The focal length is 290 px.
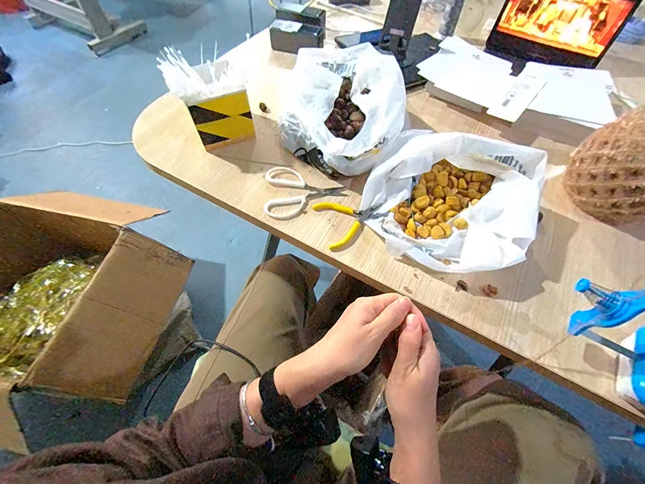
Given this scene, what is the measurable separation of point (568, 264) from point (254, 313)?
1.765ft

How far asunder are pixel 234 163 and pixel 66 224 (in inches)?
32.88

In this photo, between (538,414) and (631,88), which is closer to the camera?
(538,414)

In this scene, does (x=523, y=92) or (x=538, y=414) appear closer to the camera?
(x=538, y=414)

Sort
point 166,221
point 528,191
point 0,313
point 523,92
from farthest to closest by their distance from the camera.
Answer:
point 166,221, point 0,313, point 523,92, point 528,191

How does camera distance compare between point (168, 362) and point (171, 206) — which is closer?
point (168, 362)

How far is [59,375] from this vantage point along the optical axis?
2.276 feet

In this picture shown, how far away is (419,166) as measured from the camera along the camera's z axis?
452mm

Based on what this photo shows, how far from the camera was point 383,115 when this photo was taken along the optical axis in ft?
1.51

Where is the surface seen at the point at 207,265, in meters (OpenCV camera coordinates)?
(-0.526, 0.105, 1.329)

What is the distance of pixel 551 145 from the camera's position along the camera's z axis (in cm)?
57.9

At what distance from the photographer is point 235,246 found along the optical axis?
52.62 inches

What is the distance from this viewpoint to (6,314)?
2.886ft

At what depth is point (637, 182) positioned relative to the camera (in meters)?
0.41

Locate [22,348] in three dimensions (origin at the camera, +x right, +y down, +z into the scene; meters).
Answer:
(-0.869, 0.309, 0.842)

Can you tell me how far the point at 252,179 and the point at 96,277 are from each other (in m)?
0.56

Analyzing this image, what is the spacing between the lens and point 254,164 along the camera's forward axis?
1.779 feet

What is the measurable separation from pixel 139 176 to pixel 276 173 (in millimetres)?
1388

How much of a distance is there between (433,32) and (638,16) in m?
0.57

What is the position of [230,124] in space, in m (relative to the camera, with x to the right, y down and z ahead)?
(-0.170, -0.218, 0.534)

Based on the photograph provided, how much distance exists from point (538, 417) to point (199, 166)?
0.70 meters

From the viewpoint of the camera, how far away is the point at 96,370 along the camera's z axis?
0.75 m

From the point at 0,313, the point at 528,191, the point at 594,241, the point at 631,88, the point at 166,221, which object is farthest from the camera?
the point at 166,221
